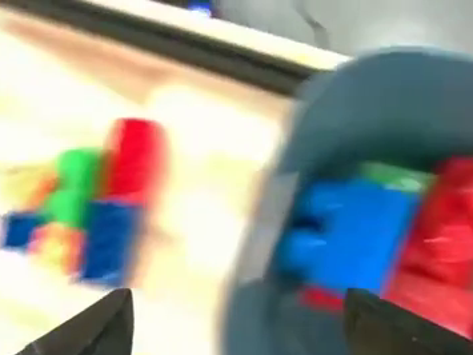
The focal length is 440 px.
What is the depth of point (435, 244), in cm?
22.6
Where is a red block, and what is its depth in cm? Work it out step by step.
Position in the image: (139, 139)
Endpoints: (128, 202), (142, 119)
Apparent size = sqrt((142 - 128)^2 + (202 - 119)^2) = 84 px
Real size ≈ 6.2 cm
Distance = focal length * real size / apparent size = 440 * 6.2 / 84 = 32.5 cm
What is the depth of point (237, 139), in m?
0.328
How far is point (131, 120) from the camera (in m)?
0.324
